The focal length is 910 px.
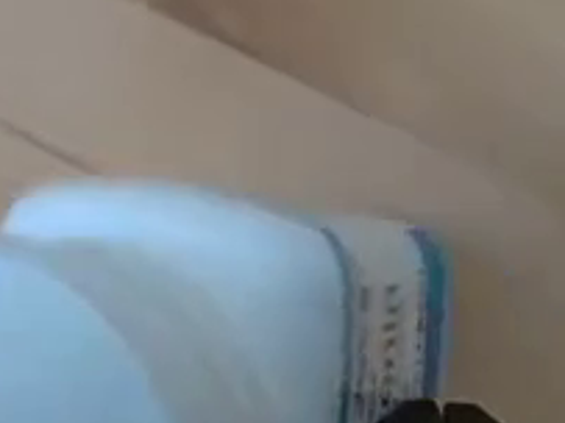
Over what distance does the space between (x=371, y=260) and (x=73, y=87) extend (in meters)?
0.069

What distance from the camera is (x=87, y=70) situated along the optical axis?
157 millimetres

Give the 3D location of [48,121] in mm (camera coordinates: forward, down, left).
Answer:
(160, -15, 39)

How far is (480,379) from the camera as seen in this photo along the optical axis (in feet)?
0.430

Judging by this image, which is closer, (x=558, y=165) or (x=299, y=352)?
(x=299, y=352)

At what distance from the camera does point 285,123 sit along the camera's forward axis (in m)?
0.144

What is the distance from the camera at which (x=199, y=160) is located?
14.9 centimetres

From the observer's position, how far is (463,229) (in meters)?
0.133

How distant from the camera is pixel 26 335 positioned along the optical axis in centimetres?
7.1

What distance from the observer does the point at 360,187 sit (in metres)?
0.139

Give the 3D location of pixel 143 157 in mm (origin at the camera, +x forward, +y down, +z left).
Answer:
(153, -9, 22)

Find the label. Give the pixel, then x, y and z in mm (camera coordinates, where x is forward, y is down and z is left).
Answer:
(385, 332), at (112, 15, -13)

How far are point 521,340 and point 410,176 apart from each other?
0.097ft

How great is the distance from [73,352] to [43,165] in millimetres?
95

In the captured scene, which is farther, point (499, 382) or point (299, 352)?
point (499, 382)

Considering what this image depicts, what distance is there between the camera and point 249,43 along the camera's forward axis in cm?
14.6

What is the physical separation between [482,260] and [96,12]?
0.251 ft
